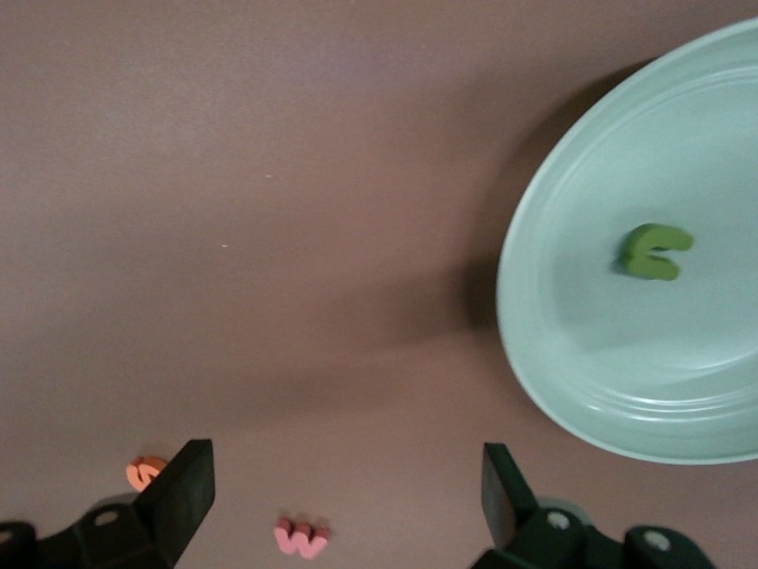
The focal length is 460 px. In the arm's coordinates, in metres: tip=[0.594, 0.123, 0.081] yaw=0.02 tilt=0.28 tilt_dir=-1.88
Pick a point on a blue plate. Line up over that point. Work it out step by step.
Blue plate: pixel (637, 364)
Spot straight below the gripper: (374, 338)
Error right in the image ≈ 0.136 m
Error up in the image ≈ -0.008 m
Image right, in the arm's axes = (cos(yaw), sin(yaw)) = (cos(0.02), sin(0.02)) = (1.000, 0.020)
Image up, in the arm's axes = (-sin(yaw), cos(yaw)) = (-0.020, 1.000)
Move = error right × image right + error up × image up = 0.136 × (1.000, 0.020) + (-0.008) × (-0.020, 1.000) = (0.136, -0.005) m
New position = tip + move = (0.594, 0.123) + (0.136, -0.005) = (0.730, 0.118) m
Length of the move = √(0.136² + (-0.005)²) = 0.136 m
Lined up to begin with (within 0.02 m)? 0.136 ≥ 0.02, so no
